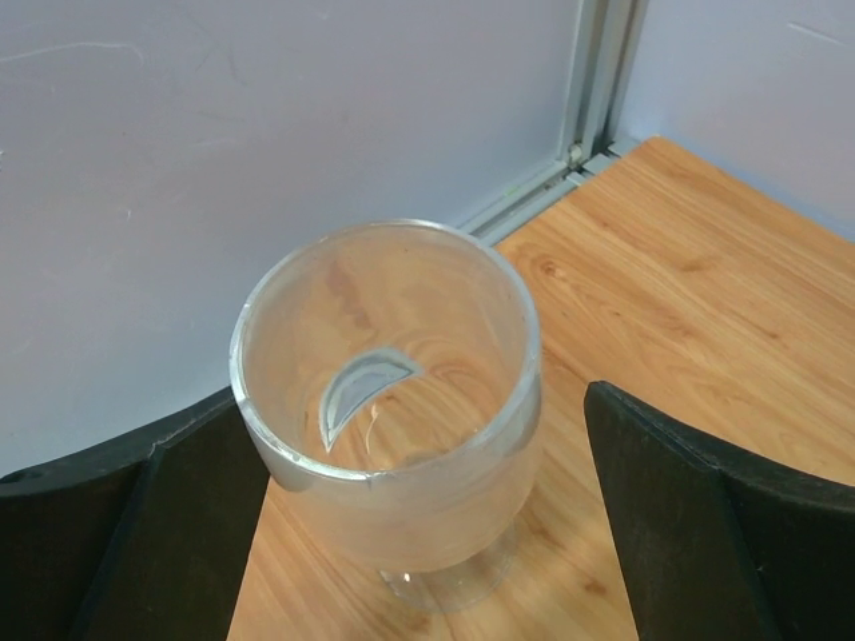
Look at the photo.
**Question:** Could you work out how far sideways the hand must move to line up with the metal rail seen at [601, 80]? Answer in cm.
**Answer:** 11.6cm right to line up with the metal rail seen at [601, 80].

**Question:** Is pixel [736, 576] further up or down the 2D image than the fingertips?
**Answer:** In the 2D image, pixel [736, 576] appears further down.

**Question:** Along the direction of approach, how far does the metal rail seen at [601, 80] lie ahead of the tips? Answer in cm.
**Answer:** 30.3cm along the approach axis.

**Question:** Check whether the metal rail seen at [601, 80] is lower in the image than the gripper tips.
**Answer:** No.

